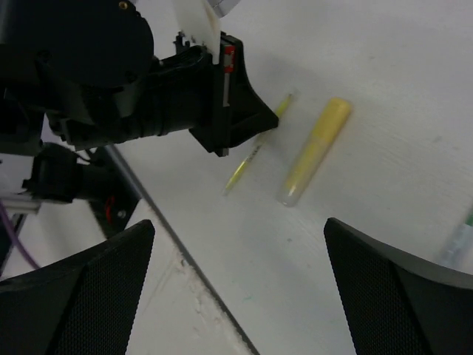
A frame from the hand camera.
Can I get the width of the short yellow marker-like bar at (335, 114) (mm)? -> 23 millimetres.
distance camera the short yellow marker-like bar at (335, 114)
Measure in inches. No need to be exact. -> 11 inches.
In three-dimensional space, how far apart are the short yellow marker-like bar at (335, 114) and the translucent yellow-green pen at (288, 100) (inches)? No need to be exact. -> 3 inches.
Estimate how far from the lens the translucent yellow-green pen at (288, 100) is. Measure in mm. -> 330 millimetres.
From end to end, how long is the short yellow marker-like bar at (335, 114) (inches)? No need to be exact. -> 5 inches.
